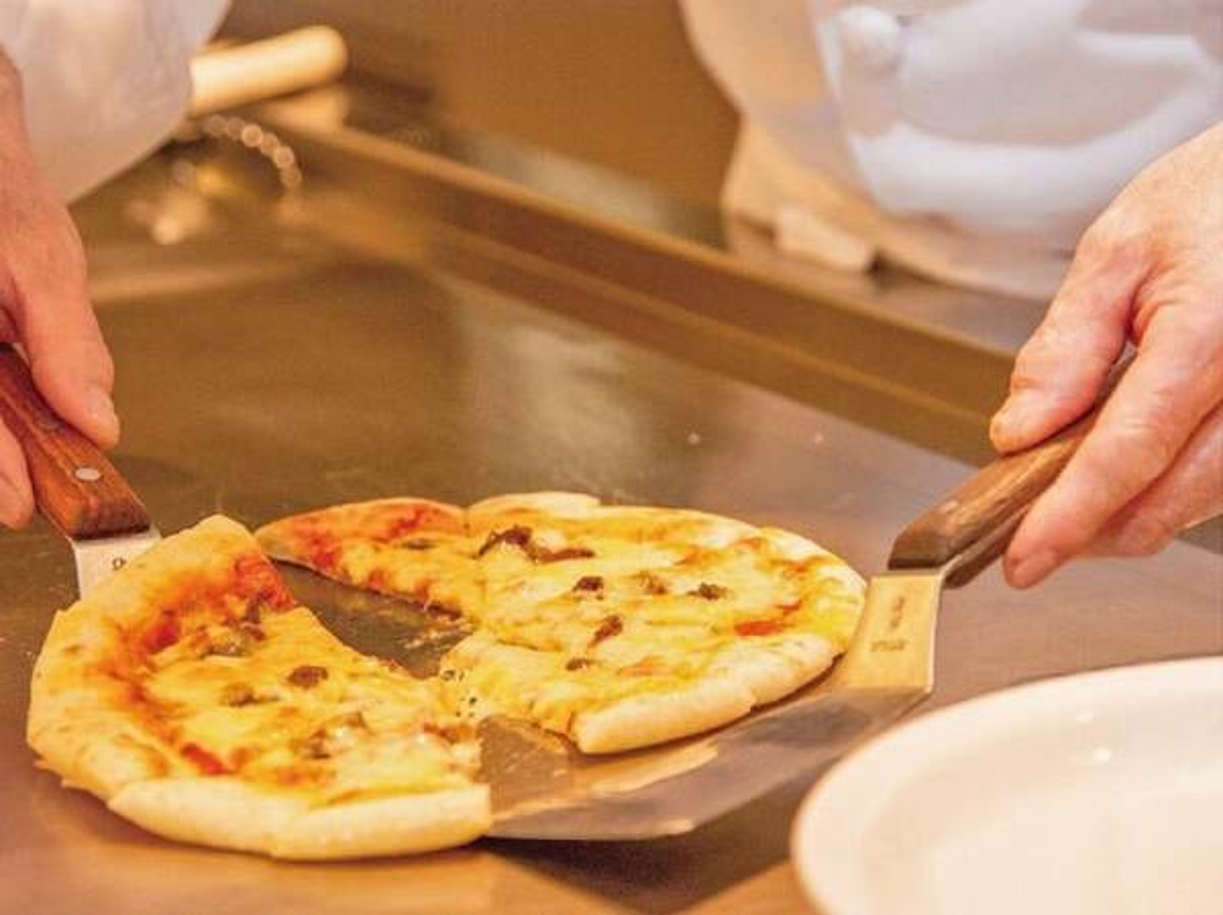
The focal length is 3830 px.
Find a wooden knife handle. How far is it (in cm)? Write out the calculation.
Location: (989, 504)
Opposite edges: (889, 567), (1128, 365)
Span in the image = √((1128 − 889)² + (567 − 365)²) = 313 px
True span ≈ 9.2 cm
Distance from the camera = focal length × true span / span in the image = 3830 × 9.2 / 313 = 112.6 cm
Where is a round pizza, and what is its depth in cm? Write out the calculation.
Location: (378, 732)
Opposite edges: (29, 726), (861, 585)
Span in the image = √((861 − 29)² + (726 − 585)²) = 844 px
True span ≈ 25.7 cm
Distance from the camera = focal length × true span / span in the image = 3830 × 25.7 / 844 = 116.6 cm
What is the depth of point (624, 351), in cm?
154.3
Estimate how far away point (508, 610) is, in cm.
121.7
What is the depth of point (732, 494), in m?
1.369
